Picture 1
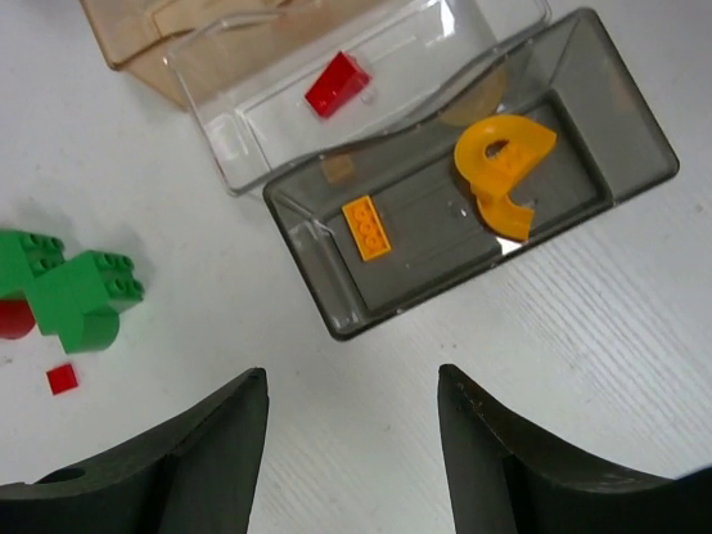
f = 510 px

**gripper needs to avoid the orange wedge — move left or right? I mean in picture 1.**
left

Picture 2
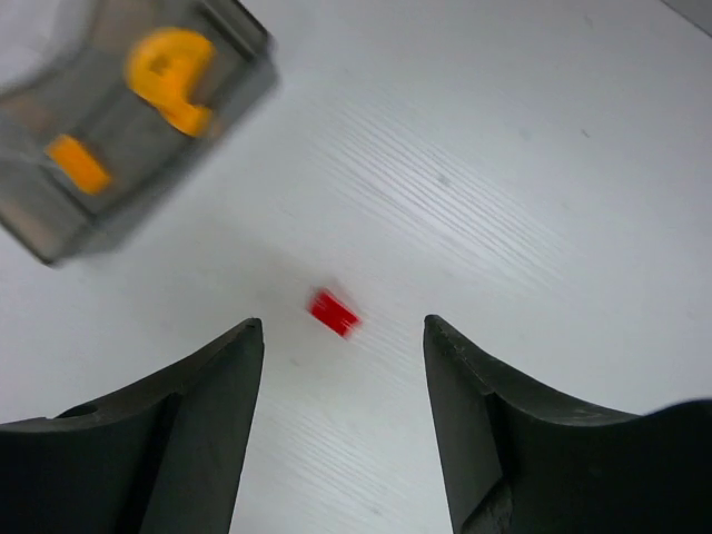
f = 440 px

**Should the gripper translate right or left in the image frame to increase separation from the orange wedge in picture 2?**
right

